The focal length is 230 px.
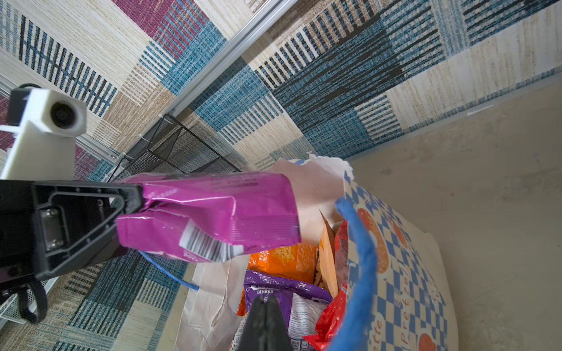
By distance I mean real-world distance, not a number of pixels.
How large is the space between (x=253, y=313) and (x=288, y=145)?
608mm

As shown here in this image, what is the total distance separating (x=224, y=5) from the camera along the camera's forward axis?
434mm

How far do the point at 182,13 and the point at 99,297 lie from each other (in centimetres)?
80.0

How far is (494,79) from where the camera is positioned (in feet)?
1.551

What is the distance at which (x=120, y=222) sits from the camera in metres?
0.147

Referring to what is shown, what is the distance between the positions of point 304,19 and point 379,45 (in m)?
0.152

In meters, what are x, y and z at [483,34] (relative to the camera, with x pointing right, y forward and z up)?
(0.347, 0.428, 0.228)

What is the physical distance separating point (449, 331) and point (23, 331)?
3.036 feet

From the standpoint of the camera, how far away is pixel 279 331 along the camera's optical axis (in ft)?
0.237

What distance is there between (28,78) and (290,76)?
750 millimetres

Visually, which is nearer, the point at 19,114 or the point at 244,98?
the point at 19,114

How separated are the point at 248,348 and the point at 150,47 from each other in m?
0.618

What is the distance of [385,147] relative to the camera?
1.878 feet

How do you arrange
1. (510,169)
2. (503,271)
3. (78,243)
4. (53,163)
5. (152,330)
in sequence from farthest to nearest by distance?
(152,330), (510,169), (503,271), (53,163), (78,243)

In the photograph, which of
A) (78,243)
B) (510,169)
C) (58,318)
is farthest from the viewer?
(58,318)

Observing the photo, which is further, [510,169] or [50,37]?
[50,37]

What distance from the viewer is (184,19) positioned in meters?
0.456

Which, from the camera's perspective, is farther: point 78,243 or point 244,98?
point 244,98

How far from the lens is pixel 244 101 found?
0.589 m

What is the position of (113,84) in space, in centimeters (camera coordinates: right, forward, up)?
(-45.3, 58.5, 23.0)

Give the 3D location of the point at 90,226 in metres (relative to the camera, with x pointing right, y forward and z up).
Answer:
(-0.153, 0.170, -0.038)

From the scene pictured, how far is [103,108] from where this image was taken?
65.4 centimetres

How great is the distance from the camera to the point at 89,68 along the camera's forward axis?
0.555 meters
